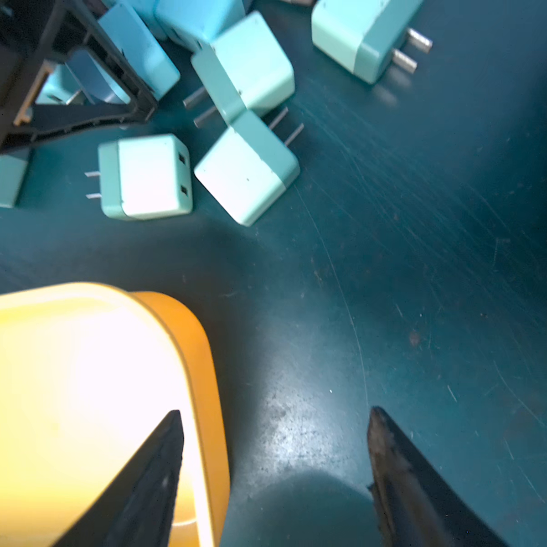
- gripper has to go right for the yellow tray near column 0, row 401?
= No
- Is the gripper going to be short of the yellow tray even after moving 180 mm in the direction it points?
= No
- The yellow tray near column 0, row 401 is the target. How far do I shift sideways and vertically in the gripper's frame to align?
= Left: 180 mm; down: 82 mm
